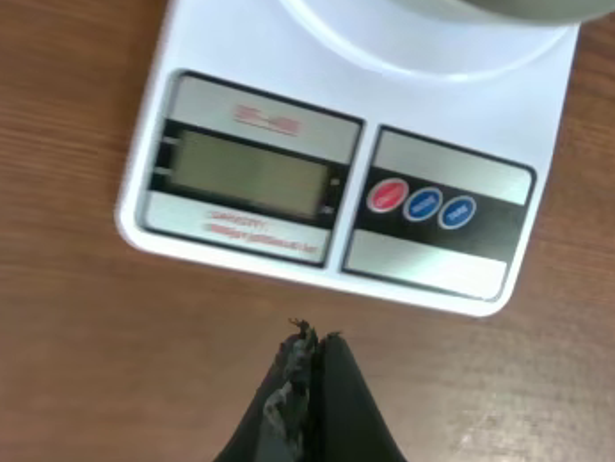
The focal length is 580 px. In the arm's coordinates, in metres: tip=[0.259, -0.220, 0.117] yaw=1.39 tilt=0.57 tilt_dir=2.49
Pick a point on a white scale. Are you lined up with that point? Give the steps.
White scale: at (343, 144)
Going straight down, the gripper lands at: (234, 271)
Offset right in the image ≈ 0.037 m
Offset up in the image ≈ 0.045 m
Image right, in the arm's axes = (cos(yaw), sin(yaw)) = (cos(1.39), sin(1.39)) = (0.180, 0.984)
Image up, in the arm's axes = (-sin(yaw), cos(yaw)) = (-0.984, 0.180)
Move = offset right × image right + offset up × image up = 0.037 × (0.180, 0.984) + 0.045 × (-0.984, 0.180) = (-0.038, 0.045) m
Goal = tip + move = (0.259, -0.220) + (-0.038, 0.045) = (0.221, -0.175) m
Distance to move = √((-0.038)² + 0.045²) = 0.059 m
Lined up (within 0.02 m)? 0.059 ≥ 0.02, so no
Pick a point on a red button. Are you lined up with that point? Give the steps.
Red button: at (390, 191)
Going straight down, the gripper lands at: (234, 271)
Offset right in the image ≈ 0.056 m
Offset up in the image ≈ 0.028 m
Image right, in the arm's axes = (cos(yaw), sin(yaw)) = (cos(1.39), sin(1.39)) = (0.180, 0.984)
Image up, in the arm's axes = (-sin(yaw), cos(yaw)) = (-0.984, 0.180)
Move = offset right × image right + offset up × image up = 0.056 × (0.180, 0.984) + 0.028 × (-0.984, 0.180) = (-0.017, 0.060) m
Goal = tip + move = (0.259, -0.220) + (-0.017, 0.060) = (0.242, -0.160) m
Distance to move = √((-0.017)² + 0.060²) = 0.062 m
Lined up (within 0.02 m)? 0.062 ≥ 0.02, so no
